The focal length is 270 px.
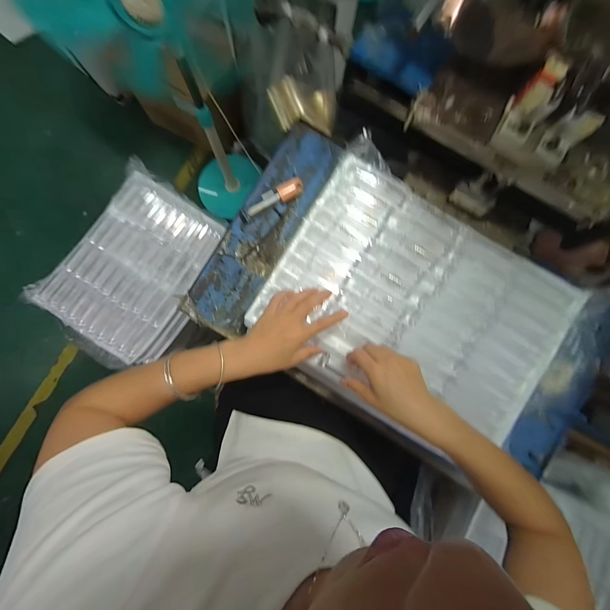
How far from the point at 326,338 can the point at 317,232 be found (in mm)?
162

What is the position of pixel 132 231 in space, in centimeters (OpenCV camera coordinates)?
(-44.7, -19.0, 69.0)

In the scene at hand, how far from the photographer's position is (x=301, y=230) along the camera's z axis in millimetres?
410

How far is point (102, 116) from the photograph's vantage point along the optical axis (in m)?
1.143

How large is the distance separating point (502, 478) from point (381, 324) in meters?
0.215

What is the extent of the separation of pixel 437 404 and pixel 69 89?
5.550ft

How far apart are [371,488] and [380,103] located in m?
0.548

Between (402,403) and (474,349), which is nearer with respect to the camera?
(402,403)

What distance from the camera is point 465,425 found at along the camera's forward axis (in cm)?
31.1

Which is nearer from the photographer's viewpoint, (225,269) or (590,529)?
(225,269)

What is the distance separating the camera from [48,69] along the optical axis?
1048 millimetres

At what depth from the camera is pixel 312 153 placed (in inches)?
18.92

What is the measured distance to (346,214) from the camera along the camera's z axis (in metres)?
0.404

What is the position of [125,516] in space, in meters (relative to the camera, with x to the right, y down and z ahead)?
(-0.113, 0.133, 0.168)

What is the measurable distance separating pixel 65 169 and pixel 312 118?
1.248 metres

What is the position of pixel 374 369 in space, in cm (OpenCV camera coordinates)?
(8.7, 8.0, 33.5)

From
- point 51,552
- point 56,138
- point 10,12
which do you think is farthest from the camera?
point 56,138

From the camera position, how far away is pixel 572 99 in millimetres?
265

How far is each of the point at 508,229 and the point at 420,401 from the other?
0.313 metres

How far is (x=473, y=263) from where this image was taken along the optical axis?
400 mm

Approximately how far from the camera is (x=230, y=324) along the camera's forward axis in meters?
0.468

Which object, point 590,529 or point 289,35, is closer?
point 289,35

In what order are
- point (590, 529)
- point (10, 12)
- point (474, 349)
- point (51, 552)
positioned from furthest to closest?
1. point (10, 12)
2. point (590, 529)
3. point (474, 349)
4. point (51, 552)
